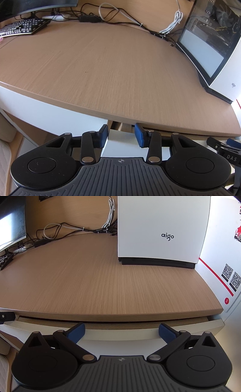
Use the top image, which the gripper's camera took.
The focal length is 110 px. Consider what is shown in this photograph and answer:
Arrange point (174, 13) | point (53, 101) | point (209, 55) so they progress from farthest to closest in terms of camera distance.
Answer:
point (174, 13)
point (209, 55)
point (53, 101)

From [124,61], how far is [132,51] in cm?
7.0

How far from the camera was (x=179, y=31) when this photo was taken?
0.465 meters

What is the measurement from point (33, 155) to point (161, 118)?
163 millimetres

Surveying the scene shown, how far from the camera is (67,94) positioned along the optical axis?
149 mm

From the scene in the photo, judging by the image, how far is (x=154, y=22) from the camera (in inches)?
18.45

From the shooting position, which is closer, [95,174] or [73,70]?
[95,174]

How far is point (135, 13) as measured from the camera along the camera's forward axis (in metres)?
0.452

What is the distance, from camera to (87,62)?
0.205 meters

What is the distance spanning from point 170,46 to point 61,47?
1.515 feet

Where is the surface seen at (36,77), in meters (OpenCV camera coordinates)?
(-0.149, -0.039, 0.153)

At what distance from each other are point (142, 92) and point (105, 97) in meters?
0.063

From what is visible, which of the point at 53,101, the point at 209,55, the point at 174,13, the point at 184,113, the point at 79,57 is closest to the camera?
the point at 53,101

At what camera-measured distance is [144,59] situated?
0.890 ft

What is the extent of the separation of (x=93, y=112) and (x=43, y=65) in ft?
0.479

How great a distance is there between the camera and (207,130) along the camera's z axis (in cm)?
16.7

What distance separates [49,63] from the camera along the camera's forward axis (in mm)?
182

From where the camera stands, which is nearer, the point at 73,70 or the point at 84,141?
the point at 84,141

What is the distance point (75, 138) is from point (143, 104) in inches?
4.46

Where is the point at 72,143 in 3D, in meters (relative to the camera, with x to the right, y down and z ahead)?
(-0.040, 0.037, 0.083)

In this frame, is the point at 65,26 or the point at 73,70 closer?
the point at 73,70

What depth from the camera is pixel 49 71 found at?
16.7 cm

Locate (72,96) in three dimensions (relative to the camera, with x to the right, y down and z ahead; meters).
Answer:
(-0.069, -0.004, 0.148)
